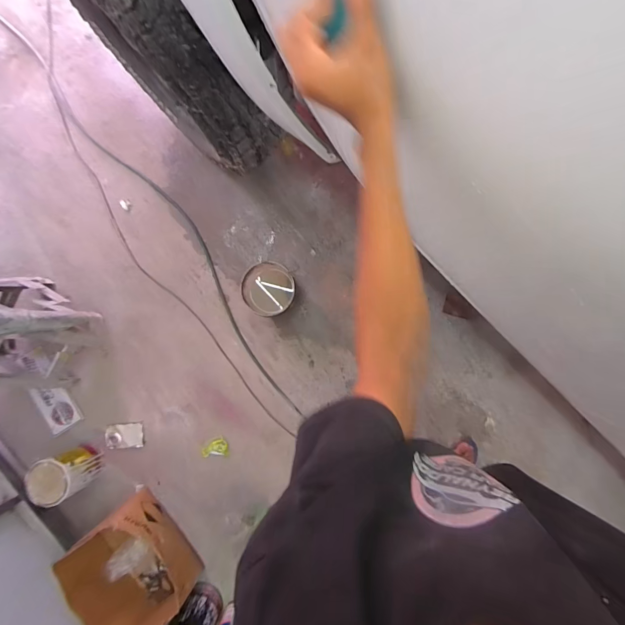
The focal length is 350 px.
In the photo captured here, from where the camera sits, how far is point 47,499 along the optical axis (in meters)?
1.288

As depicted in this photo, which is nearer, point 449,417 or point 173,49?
point 173,49

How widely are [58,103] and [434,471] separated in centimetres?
209.9

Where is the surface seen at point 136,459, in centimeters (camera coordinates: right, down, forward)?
(-78.2, 65.1, 155.1)

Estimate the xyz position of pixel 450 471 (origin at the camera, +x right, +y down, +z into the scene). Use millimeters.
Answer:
(121, 139, 306)

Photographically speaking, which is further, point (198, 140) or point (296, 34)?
point (198, 140)

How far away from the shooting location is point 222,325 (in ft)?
4.964

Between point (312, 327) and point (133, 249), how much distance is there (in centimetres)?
87.2

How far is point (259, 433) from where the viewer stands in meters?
1.600

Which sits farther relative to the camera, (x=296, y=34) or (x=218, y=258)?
(x=218, y=258)

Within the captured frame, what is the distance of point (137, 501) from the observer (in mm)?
1426

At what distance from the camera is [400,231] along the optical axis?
37.7 cm

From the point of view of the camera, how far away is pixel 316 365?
152.3cm

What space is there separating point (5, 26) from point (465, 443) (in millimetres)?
2800

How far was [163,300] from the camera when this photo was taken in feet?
5.057

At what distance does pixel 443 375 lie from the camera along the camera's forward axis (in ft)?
4.737

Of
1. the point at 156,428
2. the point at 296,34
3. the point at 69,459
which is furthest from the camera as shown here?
the point at 156,428

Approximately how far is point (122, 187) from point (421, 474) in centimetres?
176.5

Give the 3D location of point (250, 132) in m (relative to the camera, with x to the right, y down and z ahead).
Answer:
(-0.184, -0.531, 1.030)

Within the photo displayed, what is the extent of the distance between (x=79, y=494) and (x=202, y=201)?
4.465 feet

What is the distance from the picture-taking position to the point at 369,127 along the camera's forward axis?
0.350 metres

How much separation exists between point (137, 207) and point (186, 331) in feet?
2.012

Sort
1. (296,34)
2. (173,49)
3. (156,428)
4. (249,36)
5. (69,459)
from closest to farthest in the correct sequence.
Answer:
(296,34) → (249,36) → (173,49) → (69,459) → (156,428)
